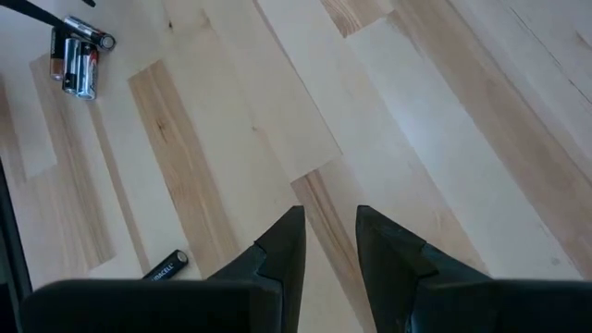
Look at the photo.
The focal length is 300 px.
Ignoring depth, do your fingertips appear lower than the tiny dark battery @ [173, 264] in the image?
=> No.
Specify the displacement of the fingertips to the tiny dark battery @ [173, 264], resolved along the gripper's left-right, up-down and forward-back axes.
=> I'd say 10.0 cm to the left, 8.2 cm down and 8.1 cm forward.
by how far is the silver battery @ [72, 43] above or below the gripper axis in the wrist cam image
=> Target offset 6.8 cm up.
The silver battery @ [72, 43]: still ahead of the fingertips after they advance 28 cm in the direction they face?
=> no
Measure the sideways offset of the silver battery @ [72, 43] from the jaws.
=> Probably 21.3 cm to the left.
